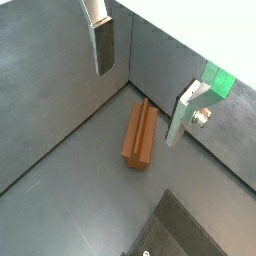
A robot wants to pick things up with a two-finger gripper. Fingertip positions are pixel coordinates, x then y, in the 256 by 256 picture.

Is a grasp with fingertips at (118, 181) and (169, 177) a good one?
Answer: No

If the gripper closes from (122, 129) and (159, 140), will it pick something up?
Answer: Yes

